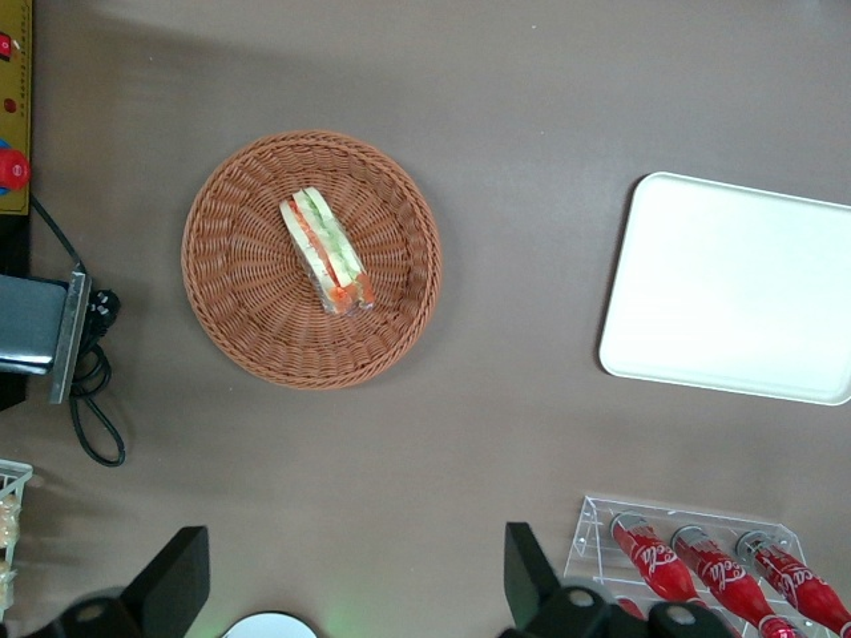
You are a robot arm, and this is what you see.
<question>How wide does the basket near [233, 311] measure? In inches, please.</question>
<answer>I'd put it at 11.5 inches.</answer>
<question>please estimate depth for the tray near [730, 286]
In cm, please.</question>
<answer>It's roughly 67.7 centimetres from the lens.</answer>
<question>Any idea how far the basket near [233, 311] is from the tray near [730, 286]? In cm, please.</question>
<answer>It's about 63.8 centimetres.</answer>
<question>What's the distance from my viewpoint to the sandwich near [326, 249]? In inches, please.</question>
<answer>I'd estimate 21.3 inches.</answer>
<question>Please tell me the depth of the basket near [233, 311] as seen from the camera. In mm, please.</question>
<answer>It's 621 millimetres away.</answer>
